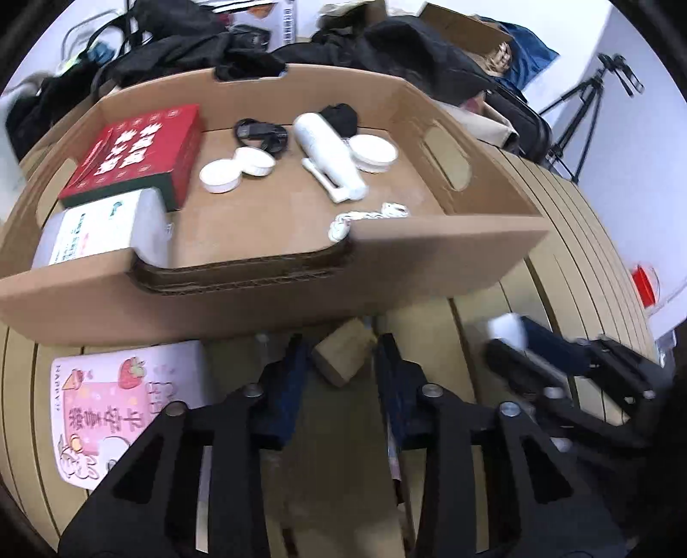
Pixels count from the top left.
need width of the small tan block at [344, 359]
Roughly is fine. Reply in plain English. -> To fit around the small tan block at [344, 359], the fingers should spread 2 cm.
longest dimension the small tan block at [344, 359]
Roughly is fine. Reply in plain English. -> Physically, the small tan block at [344, 359] is about 3 cm in length.
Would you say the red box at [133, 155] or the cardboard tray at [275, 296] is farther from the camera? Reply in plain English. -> Looking at the red box at [133, 155] and the cardboard tray at [275, 296], the one further back is the red box.
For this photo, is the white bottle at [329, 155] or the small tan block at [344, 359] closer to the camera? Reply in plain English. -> Between the small tan block at [344, 359] and the white bottle at [329, 155], the nearer to the camera turns out to be the small tan block.
